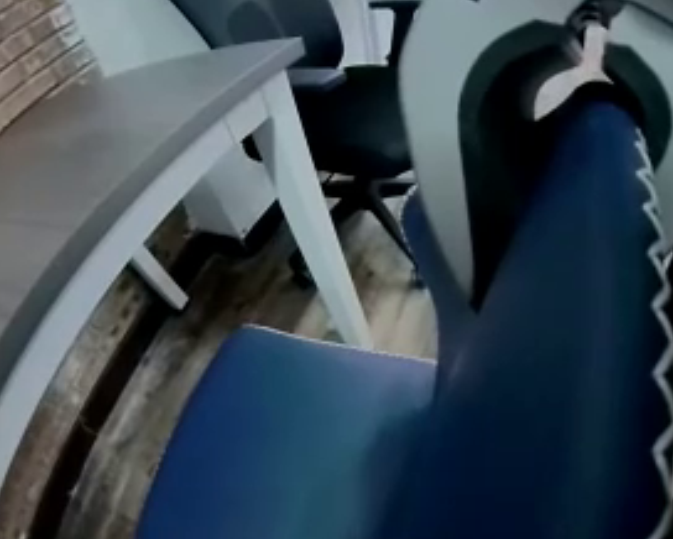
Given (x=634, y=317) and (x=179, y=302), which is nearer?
(x=634, y=317)

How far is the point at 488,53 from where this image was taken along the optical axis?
0.086 metres

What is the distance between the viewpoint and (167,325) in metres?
1.264

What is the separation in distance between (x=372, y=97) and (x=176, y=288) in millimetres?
824

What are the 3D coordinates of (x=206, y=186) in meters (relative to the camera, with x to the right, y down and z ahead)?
(-0.397, -0.256, 1.199)

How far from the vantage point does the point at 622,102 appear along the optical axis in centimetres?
8.0

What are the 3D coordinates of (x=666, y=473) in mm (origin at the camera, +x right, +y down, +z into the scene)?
(57, 34, 42)

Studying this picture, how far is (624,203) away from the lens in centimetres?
6.2

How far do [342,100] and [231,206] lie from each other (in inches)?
19.02

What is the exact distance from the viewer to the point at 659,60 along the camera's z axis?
6.2 centimetres

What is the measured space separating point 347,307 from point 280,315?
40.0cm

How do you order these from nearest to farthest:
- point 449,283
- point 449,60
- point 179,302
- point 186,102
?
point 449,60 → point 449,283 → point 186,102 → point 179,302

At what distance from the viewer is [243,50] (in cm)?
50.1

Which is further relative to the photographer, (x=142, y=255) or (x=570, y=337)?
(x=142, y=255)

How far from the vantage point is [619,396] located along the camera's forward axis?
5.4cm

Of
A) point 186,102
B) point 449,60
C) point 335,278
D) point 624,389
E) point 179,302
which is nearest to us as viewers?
point 624,389

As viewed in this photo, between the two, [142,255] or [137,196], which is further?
[142,255]

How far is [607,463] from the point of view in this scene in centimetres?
4.8

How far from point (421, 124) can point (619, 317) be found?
0.074 m

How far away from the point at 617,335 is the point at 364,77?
1177 millimetres

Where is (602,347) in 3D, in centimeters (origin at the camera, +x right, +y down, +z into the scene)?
(5.5, 1.4, 6.3)

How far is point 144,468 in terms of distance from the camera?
952 mm

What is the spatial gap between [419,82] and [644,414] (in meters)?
0.099
